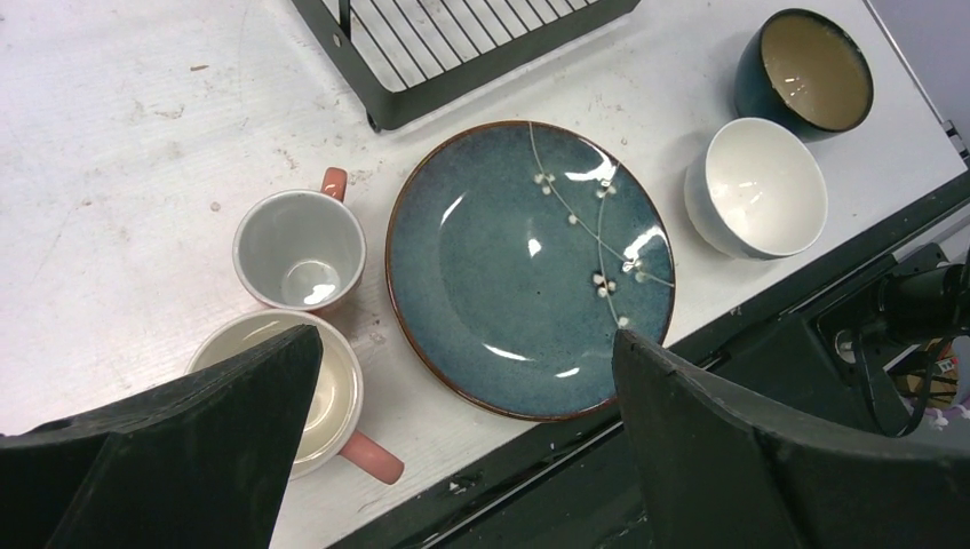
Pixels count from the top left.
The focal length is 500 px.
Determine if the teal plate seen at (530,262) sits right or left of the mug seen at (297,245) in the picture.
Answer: Right
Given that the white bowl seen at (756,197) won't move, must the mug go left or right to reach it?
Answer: Right
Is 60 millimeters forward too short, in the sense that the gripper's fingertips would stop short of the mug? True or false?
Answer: True
